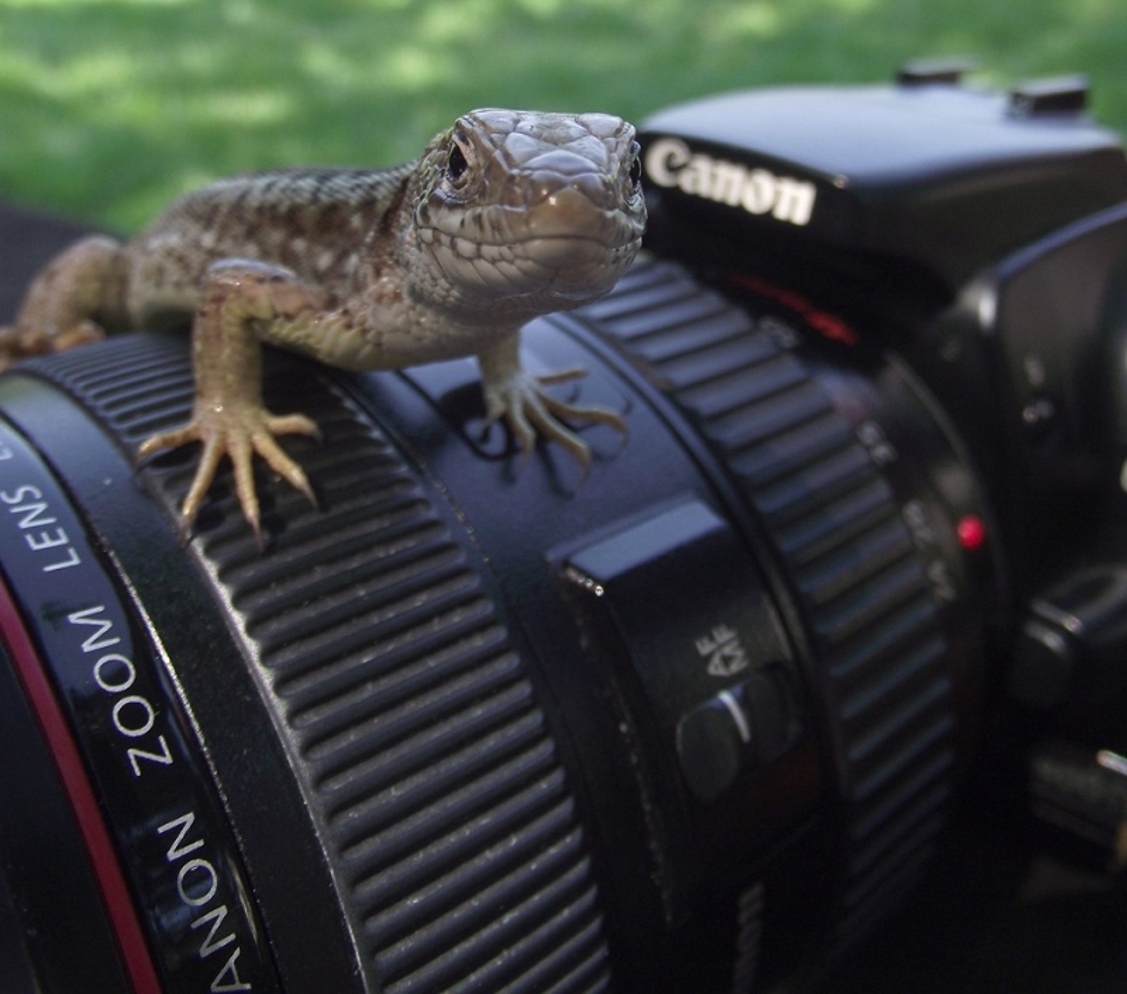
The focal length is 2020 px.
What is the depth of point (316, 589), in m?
0.145
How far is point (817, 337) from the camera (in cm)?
18.7
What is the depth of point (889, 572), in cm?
17.4
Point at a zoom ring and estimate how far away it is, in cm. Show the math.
Pixel: (819, 568)
Edges: (667, 263), (926, 860)
Apparent size = √((926 − 667)² + (860 − 263)²) = 651 px
True size ≈ 5.6 cm
Depth = focal length × true size / apparent size = 2020 × 5.6 / 651 = 17.4 cm
